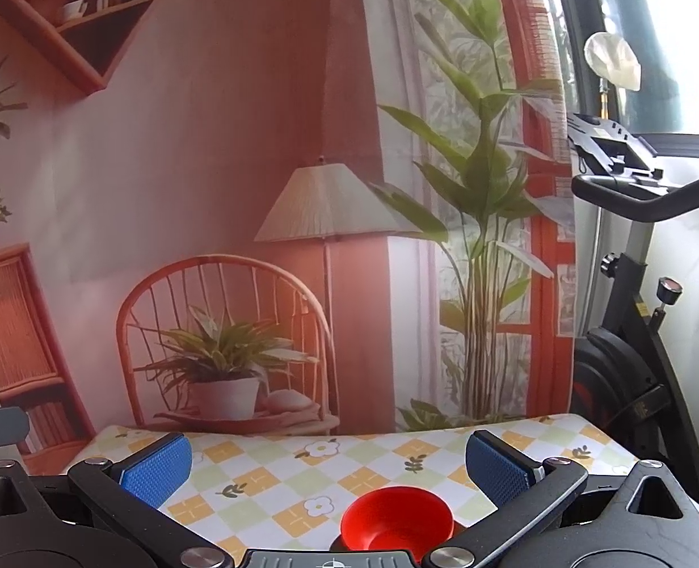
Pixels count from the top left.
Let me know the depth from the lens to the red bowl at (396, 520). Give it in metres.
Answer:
Approximately 0.427 m.
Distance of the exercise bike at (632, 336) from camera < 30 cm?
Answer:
no
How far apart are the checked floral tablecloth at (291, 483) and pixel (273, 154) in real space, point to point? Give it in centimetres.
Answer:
Close to 51.7 cm.
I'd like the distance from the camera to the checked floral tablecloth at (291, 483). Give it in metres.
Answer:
It's 0.566 m away.
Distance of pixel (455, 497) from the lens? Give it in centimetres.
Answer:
Pixel (455, 497) sits about 50.6 cm away.
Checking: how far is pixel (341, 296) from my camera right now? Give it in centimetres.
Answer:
Pixel (341, 296) sits about 75.2 cm away.
